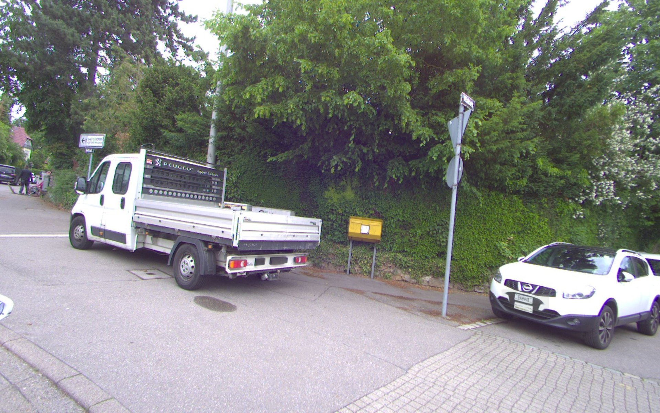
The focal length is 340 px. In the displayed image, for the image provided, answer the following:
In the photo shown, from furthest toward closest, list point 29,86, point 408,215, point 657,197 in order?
1. point 29,86
2. point 657,197
3. point 408,215

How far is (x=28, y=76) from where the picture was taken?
15.7 meters

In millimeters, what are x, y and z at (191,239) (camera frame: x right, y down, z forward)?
(-2202, 353, 5349)

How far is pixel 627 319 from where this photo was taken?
586 cm

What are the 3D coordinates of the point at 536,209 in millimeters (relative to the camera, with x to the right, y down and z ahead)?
(5563, -168, 9213)

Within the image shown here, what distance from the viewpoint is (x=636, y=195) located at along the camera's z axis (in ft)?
32.4

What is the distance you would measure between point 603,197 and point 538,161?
11.1 ft

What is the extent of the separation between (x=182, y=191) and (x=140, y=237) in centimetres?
122

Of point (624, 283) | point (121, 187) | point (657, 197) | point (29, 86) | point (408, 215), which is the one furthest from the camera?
point (29, 86)

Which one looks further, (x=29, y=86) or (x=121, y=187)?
(x=29, y=86)

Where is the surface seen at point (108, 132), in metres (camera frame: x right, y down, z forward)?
(-8.81, -3.18, 13.42)

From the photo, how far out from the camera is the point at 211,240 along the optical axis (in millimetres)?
5142

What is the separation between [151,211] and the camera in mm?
6013

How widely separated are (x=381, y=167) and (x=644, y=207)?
8.87 metres

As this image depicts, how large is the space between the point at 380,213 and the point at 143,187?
552 centimetres

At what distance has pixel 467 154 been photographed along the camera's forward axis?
6524mm

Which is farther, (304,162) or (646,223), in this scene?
(646,223)

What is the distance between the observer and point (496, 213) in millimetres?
8887

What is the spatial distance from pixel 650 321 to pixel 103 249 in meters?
11.9

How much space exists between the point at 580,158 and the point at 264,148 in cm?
865

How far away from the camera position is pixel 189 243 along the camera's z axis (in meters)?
5.36

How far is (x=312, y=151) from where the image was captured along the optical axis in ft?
28.0
